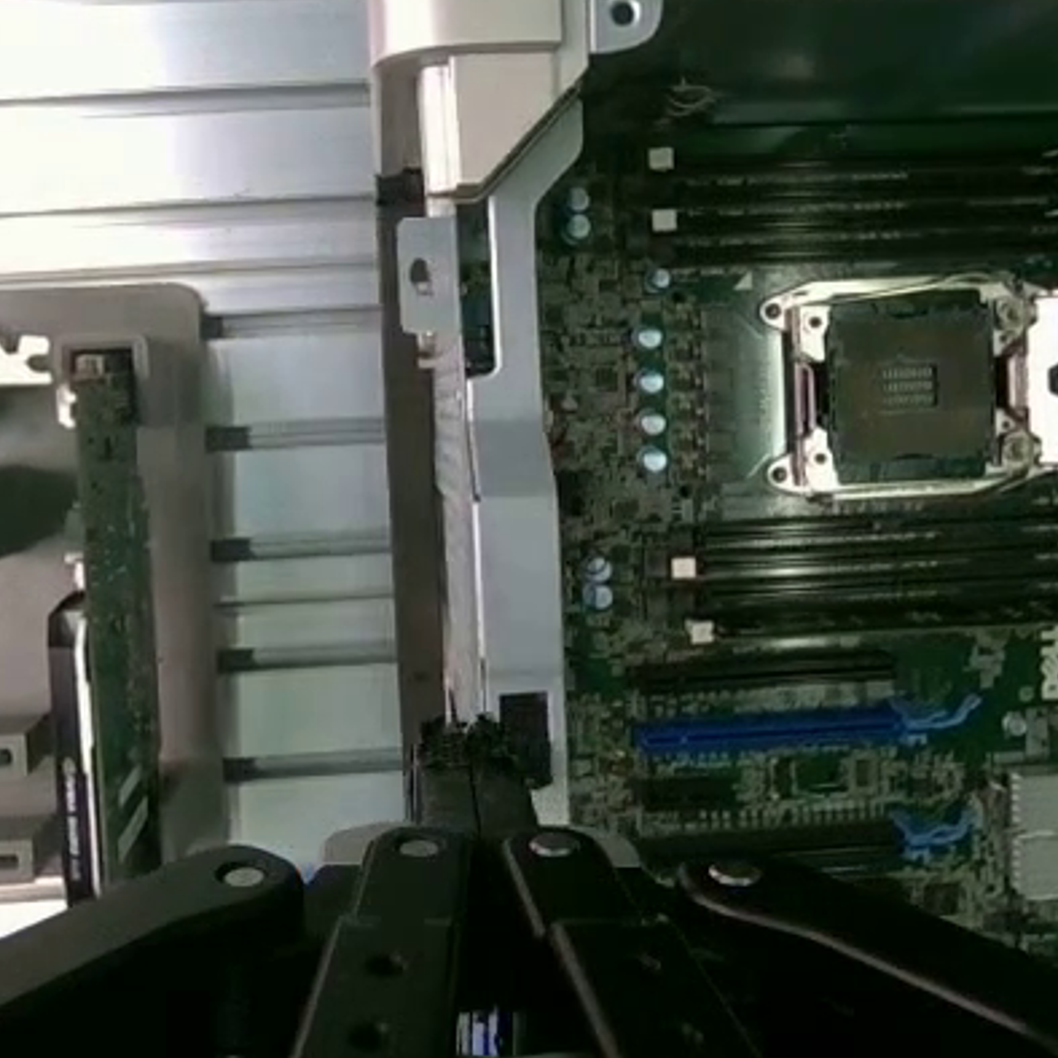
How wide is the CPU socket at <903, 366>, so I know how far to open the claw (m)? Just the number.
0.082
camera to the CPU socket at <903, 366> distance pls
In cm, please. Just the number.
36.2
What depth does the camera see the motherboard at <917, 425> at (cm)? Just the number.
36.3
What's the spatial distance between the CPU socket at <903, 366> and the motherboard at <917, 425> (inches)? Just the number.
0.8
